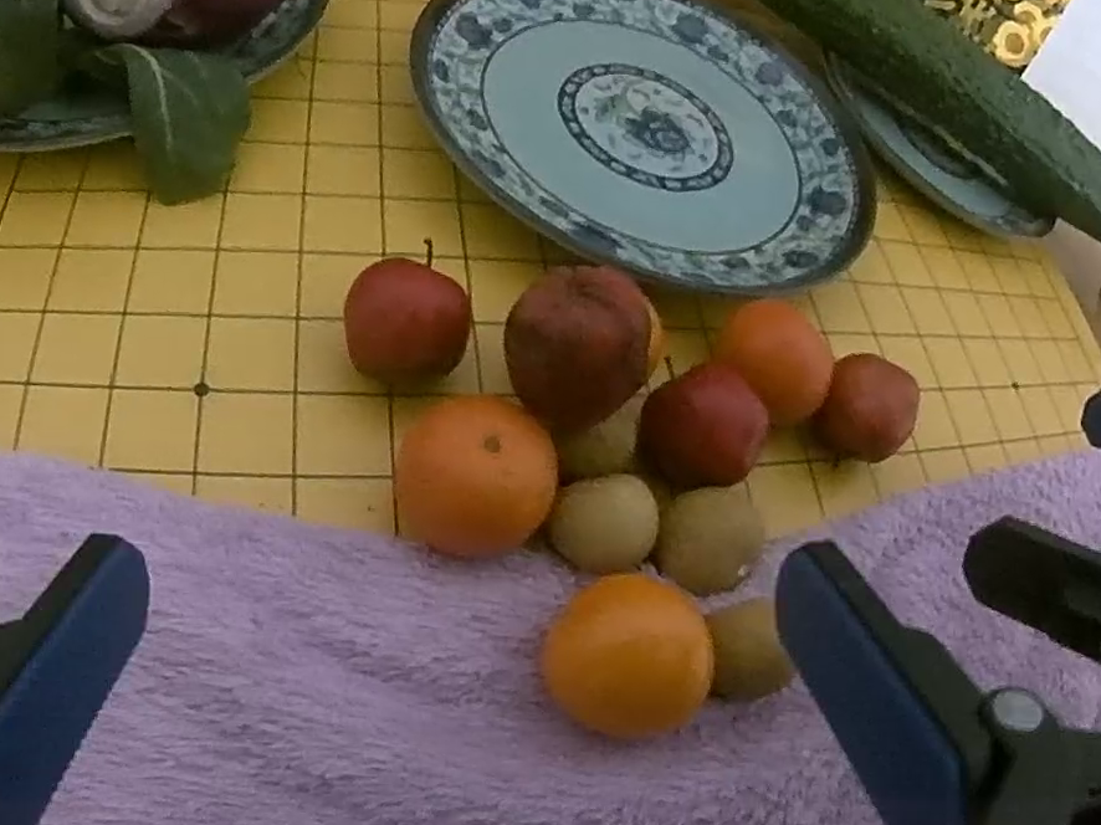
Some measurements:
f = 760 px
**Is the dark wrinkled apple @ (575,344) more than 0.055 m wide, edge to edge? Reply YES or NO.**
NO

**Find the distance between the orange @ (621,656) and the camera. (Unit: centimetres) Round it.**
13 cm

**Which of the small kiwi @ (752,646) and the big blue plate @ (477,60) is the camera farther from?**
The big blue plate

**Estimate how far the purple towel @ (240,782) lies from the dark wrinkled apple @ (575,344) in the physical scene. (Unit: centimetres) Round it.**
11 cm

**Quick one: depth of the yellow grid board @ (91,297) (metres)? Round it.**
0.19 m

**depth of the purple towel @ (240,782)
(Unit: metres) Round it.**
0.12 m

